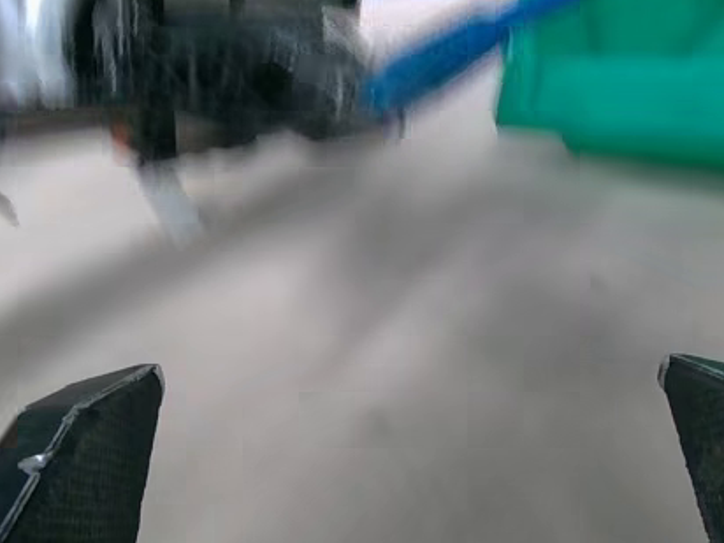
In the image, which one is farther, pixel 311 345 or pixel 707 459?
pixel 311 345

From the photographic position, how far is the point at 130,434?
0.289 feet

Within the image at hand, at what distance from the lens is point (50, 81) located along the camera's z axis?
0.18 m

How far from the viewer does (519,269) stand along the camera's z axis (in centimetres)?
22.2

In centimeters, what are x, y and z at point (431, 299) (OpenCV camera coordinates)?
(2.2, 0.9, 22.5)

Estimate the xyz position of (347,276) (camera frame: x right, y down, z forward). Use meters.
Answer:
(-0.005, 0.002, 0.252)

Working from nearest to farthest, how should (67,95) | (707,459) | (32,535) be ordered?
(32,535) < (707,459) < (67,95)

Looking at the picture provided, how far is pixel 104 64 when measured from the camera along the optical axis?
6.85 inches

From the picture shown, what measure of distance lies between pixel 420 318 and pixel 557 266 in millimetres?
45

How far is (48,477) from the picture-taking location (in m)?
0.07

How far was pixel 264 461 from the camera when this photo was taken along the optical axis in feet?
0.64

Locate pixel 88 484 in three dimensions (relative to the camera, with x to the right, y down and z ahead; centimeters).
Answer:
(-3.0, 2.3, 7.4)

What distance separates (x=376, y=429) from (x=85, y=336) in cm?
16.0

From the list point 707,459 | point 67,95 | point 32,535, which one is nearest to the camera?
point 32,535

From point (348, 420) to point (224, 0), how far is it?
116 mm

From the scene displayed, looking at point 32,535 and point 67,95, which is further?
point 67,95

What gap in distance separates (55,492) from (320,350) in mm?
160

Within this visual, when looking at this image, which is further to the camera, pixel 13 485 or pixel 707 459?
pixel 707 459

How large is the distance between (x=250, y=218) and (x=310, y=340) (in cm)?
10.0

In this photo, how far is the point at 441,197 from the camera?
0.883ft

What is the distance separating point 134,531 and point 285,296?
6.72 inches

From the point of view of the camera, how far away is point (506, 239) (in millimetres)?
236

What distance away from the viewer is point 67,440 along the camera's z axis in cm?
7.0
